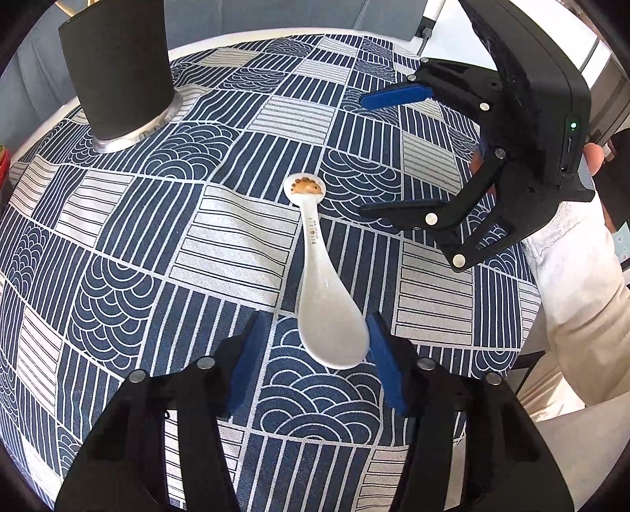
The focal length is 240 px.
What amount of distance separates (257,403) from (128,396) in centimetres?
7.9

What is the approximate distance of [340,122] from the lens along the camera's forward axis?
8.76 inches

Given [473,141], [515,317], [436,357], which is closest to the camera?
[436,357]

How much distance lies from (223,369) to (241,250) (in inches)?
3.46

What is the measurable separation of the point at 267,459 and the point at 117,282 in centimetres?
14.7

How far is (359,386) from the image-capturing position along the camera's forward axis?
12.7cm

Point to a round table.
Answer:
(221, 51)

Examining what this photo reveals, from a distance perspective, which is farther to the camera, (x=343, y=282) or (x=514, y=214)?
(x=343, y=282)

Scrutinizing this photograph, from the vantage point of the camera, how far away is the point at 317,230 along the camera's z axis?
0.158 m

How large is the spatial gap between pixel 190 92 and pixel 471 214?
34.1 cm

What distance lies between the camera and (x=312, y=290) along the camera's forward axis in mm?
135

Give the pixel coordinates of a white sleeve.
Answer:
[571,299]

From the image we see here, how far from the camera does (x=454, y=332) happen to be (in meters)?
0.153

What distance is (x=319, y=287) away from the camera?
13.7 cm

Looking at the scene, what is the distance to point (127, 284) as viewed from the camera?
0.126 meters

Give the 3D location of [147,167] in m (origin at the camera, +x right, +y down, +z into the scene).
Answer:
(-0.143, -0.076, 0.162)

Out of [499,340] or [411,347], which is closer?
[411,347]

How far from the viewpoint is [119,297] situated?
4.77 inches

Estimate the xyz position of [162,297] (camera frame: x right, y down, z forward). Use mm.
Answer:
(-94, 26, 128)
